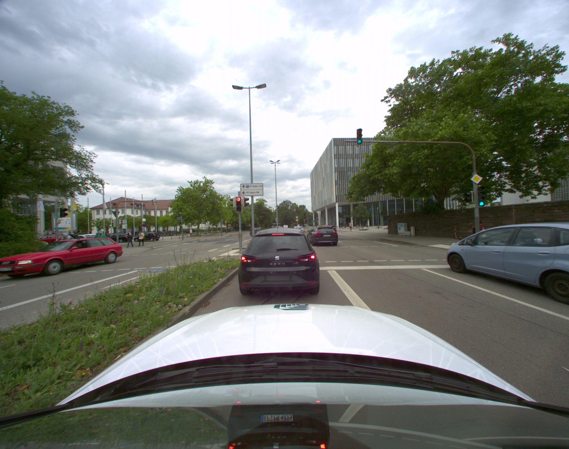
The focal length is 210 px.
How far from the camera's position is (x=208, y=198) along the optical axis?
43.8 meters

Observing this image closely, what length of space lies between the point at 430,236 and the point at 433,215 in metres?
2.09

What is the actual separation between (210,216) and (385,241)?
4177 centimetres

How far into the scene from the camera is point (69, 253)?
9159mm

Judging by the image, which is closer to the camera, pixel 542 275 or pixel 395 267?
pixel 542 275

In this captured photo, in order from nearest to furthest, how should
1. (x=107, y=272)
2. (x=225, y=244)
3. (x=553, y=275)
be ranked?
(x=553, y=275)
(x=107, y=272)
(x=225, y=244)

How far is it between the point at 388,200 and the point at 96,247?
6756 cm

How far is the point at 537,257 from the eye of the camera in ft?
14.1

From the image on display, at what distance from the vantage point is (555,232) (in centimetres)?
445

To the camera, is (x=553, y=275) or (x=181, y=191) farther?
(x=181, y=191)

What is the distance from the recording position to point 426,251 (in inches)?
450

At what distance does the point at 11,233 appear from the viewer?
1547cm

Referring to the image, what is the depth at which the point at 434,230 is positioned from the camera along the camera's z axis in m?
19.3

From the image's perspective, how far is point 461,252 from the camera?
622 centimetres

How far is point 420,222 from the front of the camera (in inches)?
828

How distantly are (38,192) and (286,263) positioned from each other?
28276 mm

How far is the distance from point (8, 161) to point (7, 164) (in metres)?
3.00

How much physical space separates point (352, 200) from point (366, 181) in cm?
231

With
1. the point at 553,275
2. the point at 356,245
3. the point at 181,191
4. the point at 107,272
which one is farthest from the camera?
the point at 181,191

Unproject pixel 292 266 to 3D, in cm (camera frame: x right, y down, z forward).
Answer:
(8, 84, 418)

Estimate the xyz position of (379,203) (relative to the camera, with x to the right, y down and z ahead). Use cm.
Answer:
(2863, -621, 6665)

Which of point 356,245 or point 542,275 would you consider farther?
point 356,245

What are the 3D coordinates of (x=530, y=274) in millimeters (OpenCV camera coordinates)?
(5057, 1062, 4450)
